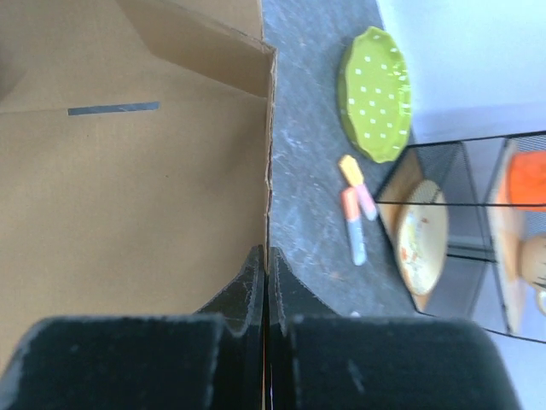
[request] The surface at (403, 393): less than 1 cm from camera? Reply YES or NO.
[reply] NO
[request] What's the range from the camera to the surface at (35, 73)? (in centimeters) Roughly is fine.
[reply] Around 19 cm
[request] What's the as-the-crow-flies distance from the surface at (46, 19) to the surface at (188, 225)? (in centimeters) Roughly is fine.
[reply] Around 14 cm
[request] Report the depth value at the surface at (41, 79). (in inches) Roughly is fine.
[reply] Around 7 in
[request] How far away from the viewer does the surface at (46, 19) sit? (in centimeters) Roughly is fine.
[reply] Around 19 cm
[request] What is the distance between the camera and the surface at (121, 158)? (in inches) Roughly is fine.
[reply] Around 8 in
